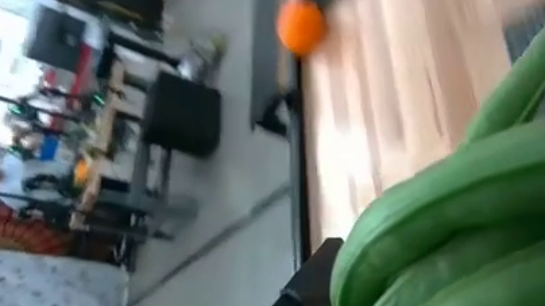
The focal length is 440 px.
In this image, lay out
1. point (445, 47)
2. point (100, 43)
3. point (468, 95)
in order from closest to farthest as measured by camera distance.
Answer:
point (468, 95), point (445, 47), point (100, 43)

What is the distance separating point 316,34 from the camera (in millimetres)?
695

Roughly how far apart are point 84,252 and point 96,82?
1.68 m

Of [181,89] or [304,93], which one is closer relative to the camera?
[304,93]

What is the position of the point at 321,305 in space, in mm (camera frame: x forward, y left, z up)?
(67, -8, -24)

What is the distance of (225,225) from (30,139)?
2074mm

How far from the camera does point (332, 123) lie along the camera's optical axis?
60.6cm

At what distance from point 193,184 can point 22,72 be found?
199.9cm

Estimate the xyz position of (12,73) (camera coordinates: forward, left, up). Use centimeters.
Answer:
(447.2, 244.6, 74.5)

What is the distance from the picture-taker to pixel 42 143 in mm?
4007

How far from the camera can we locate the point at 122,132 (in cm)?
391.0

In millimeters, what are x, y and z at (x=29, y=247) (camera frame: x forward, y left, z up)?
(4242, 2246, -885)

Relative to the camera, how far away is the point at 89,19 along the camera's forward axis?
4418 millimetres

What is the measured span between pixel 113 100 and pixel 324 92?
345.9cm

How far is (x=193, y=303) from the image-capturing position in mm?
3244

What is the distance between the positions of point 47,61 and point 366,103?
409.8 centimetres

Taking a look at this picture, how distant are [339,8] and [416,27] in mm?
205

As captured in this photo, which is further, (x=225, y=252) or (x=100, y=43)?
(x=100, y=43)

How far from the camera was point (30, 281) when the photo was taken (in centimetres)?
413.7

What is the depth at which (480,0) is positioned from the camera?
1.398 ft

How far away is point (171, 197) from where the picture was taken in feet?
13.63

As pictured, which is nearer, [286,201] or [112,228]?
[286,201]

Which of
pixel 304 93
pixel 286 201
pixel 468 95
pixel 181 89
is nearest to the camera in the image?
pixel 468 95
